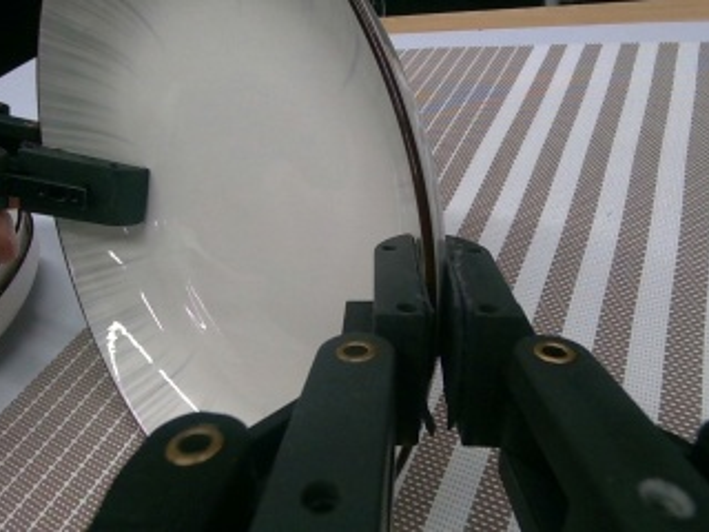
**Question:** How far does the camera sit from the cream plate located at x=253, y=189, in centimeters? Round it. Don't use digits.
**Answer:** seventeen centimetres

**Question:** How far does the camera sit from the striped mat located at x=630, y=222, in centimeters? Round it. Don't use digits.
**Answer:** twenty centimetres

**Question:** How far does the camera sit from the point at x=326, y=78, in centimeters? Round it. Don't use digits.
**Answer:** thirteen centimetres

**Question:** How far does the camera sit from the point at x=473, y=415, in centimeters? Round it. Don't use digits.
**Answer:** eight centimetres

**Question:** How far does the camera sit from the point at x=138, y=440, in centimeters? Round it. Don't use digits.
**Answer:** nineteen centimetres

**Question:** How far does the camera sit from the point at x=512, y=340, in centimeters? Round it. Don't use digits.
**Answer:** seven centimetres

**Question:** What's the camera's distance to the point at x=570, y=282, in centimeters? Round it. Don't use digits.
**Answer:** nineteen centimetres

